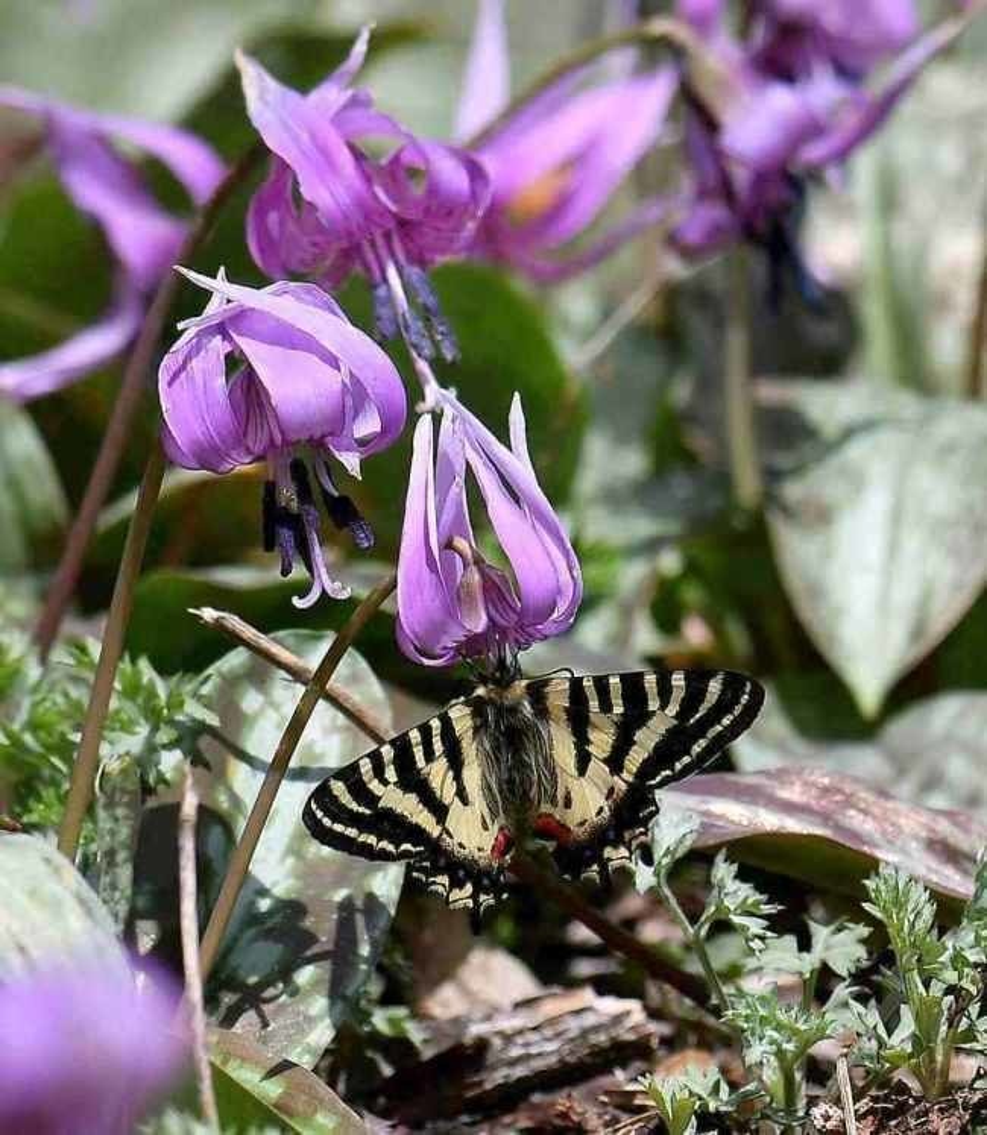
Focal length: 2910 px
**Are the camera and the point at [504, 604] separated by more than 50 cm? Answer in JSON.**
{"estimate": false}

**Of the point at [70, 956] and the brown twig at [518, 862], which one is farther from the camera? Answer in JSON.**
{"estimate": "brown twig at [518, 862]"}

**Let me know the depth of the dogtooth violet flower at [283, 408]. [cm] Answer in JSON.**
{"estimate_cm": 31.4}

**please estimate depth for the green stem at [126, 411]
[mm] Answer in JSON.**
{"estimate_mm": 373}

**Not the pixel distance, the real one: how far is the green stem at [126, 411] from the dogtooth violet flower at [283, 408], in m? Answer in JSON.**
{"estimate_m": 0.063}

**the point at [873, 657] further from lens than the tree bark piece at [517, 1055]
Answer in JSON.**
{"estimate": true}

